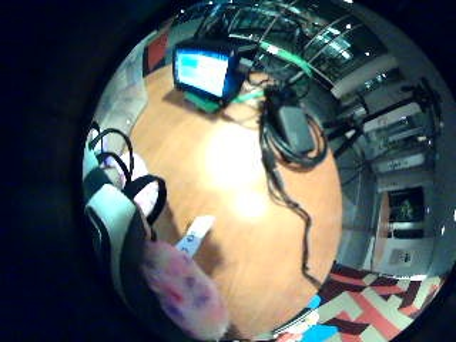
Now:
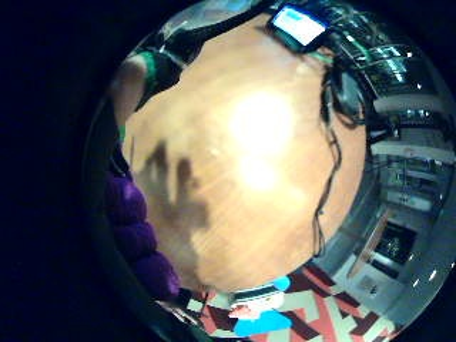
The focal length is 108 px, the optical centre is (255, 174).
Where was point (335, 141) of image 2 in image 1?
[296, 206]
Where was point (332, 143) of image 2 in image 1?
[294, 207]
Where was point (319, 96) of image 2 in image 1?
[261, 161]
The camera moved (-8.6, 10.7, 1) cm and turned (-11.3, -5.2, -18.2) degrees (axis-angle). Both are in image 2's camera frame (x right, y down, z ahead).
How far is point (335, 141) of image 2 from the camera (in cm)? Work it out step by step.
In image 1: (296, 206)
Lens distortion: too large to triangulate
Estimated depth ≈ 17.7 cm
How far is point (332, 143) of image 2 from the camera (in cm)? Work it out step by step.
In image 1: (294, 207)
Lens distortion: too large to triangulate
Estimated depth ≈ 18.3 cm
